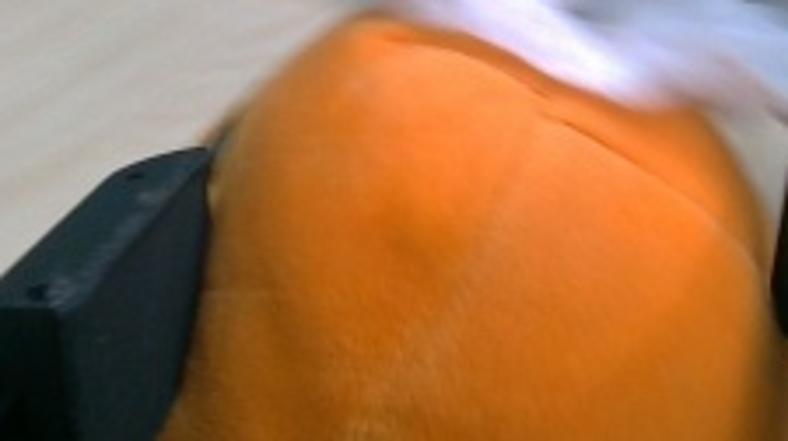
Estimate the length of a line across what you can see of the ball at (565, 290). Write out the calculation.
True span ≈ 6.6 cm
Edges: (208, 290), (765, 290)
Span in pixels = 765 - 208 = 557 px
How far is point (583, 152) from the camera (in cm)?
10.1
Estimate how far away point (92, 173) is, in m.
0.242
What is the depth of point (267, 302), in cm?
8.3
